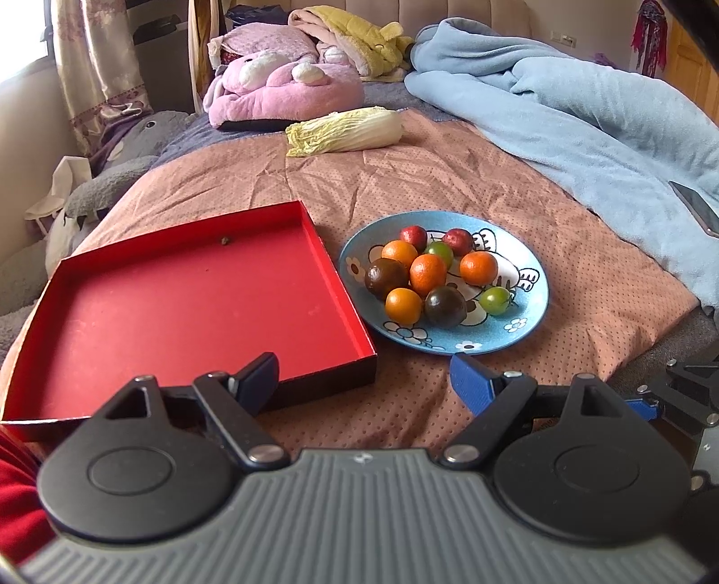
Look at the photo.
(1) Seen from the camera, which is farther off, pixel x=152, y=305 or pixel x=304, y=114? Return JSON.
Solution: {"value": "pixel x=304, y=114"}
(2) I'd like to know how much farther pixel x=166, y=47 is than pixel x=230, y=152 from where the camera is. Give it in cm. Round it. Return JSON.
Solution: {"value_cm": 57}
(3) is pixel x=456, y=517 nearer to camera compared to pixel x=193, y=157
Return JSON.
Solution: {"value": true}
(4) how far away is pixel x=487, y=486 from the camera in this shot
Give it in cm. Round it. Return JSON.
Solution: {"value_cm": 5}
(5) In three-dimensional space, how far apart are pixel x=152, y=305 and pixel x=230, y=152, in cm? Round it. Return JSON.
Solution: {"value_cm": 38}
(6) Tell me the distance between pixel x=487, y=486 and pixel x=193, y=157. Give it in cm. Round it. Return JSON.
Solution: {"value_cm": 67}
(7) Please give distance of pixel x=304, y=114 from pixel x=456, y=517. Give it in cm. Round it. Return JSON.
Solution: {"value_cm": 69}
